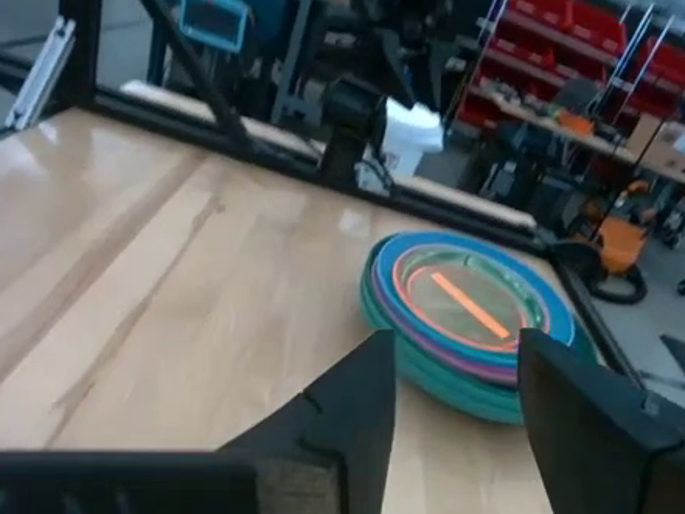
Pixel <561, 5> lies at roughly 338.5 centimetres from the camera.
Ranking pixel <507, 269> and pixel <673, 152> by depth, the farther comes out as pixel <673, 152>.
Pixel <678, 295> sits 312.2 centimetres from the camera.
